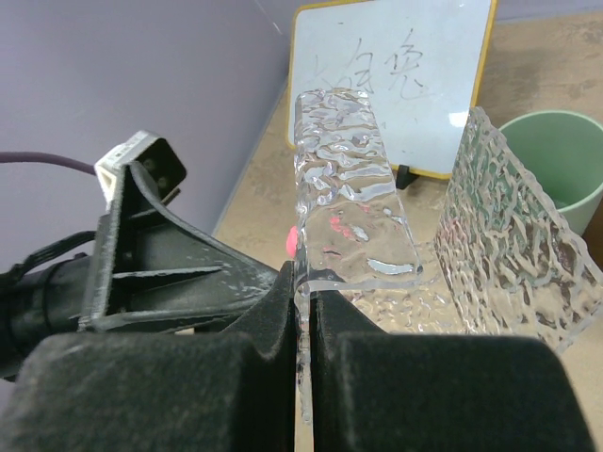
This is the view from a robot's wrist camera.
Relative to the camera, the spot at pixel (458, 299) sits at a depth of 18.4 centimetres.
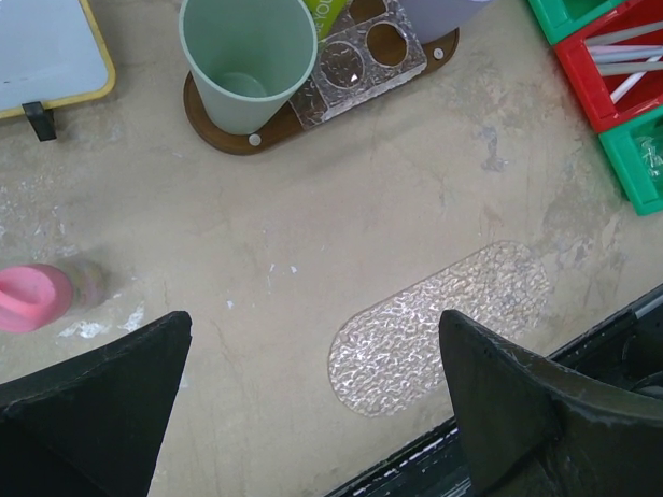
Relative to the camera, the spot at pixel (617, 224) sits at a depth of 54.8 centimetres.
